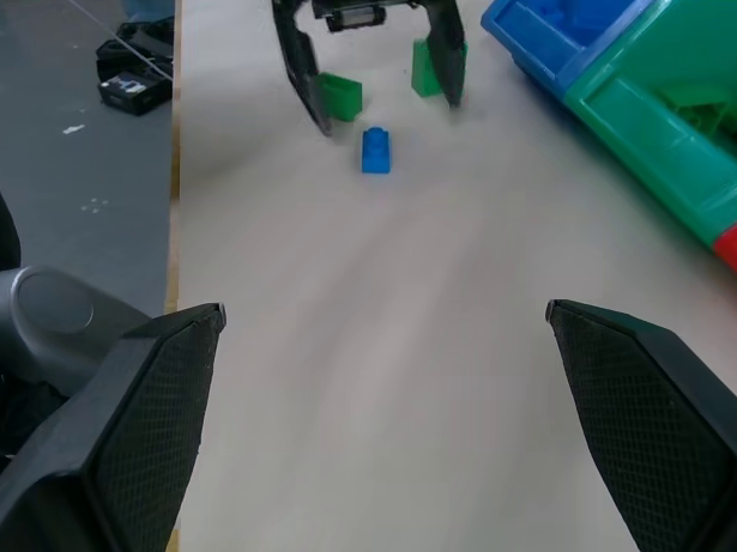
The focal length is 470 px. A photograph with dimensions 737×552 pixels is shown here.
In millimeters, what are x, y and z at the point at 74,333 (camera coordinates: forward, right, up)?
(361, -226, -44)

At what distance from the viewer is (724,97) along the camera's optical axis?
25.8cm

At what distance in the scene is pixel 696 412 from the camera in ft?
0.202

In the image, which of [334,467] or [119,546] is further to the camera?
[334,467]

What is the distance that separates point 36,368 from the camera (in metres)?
0.334

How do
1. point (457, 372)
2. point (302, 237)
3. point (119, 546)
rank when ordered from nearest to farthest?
point (119, 546) < point (457, 372) < point (302, 237)

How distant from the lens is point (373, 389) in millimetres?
180

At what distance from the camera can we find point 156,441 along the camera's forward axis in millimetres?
68

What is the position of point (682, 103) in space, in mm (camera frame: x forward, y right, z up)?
(254, 169, 93)

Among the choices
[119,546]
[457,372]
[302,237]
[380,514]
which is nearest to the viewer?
[119,546]

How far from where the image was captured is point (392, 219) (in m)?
0.245

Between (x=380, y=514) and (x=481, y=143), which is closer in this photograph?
(x=380, y=514)

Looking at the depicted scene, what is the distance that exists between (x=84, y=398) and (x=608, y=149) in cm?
29.6

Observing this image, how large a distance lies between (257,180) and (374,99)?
0.367 feet

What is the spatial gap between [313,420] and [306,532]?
3.8 cm

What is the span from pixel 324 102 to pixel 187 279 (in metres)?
0.134

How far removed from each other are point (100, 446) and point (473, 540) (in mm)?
123

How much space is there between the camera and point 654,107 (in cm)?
23.0

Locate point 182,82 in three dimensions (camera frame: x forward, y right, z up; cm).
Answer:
(34.6, -13.6, 14.3)

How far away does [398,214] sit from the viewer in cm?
24.7

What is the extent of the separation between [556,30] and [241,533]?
0.313 metres

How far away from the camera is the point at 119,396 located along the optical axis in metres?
0.062
